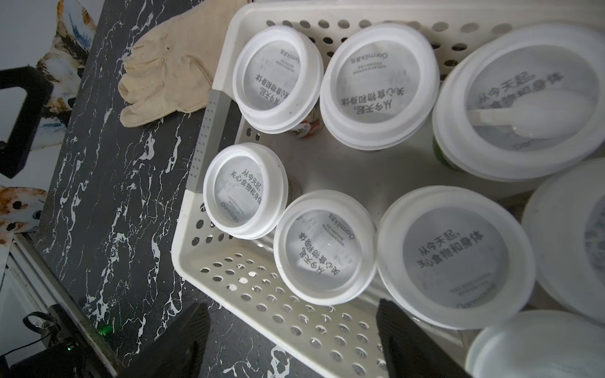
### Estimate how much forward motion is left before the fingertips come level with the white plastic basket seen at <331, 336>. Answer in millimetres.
33 millimetres

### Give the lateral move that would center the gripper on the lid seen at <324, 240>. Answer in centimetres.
2.0 centimetres right

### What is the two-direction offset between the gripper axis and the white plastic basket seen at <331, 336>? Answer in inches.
1.1 inches right; 2.8 inches down

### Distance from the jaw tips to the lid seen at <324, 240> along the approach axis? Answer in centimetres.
5.1 centimetres

